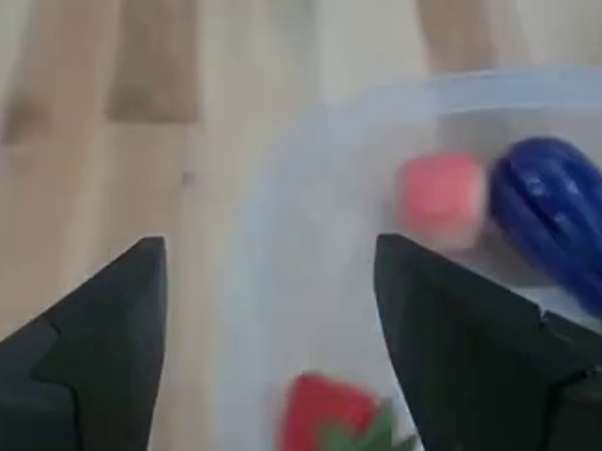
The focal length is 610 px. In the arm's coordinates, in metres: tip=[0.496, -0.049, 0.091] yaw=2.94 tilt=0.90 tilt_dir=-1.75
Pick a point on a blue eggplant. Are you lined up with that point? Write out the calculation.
Blue eggplant: at (589, 239)
Going straight down, the gripper lands at: (257, 372)
Offset right in the image ≈ 0.095 m
Offset up in the image ≈ 0.029 m
Image right, in the arm's axes = (cos(yaw), sin(yaw)) = (cos(2.94), sin(2.94)) = (-0.980, 0.200)
Image up, in the arm's axes = (-sin(yaw), cos(yaw)) = (-0.200, -0.980)
Move = offset right · image right + offset up · image up = 0.095 · (-0.980, 0.200) + 0.029 · (-0.200, -0.980) = (-0.099, -0.009) m
New position = tip + move = (0.496, -0.049) + (-0.099, -0.009) = (0.397, -0.058) m
Distance to move = √((-0.099)² + (-0.009)²) = 0.099 m
Lined up (within 0.02 m)? 0.099 ≥ 0.02, so no
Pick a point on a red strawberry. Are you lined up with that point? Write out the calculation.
Red strawberry: at (334, 422)
Going straight down, the gripper lands at: (257, 372)
Offset right in the image ≈ 0.018 m
Offset up in the image ≈ -0.020 m
Image right, in the arm's axes = (cos(yaw), sin(yaw)) = (cos(2.94), sin(2.94)) = (-0.980, 0.200)
Image up, in the arm's axes = (-sin(yaw), cos(yaw)) = (-0.200, -0.980)
Move = offset right · image right + offset up · image up = 0.018 · (-0.980, 0.200) + (-0.020) · (-0.200, -0.980) = (-0.014, 0.023) m
New position = tip + move = (0.496, -0.049) + (-0.014, 0.023) = (0.482, -0.026) m
Distance to move = √((-0.014)² + 0.023²) = 0.027 m
Lined up (within 0.02 m)? 0.027 ≥ 0.02, so no
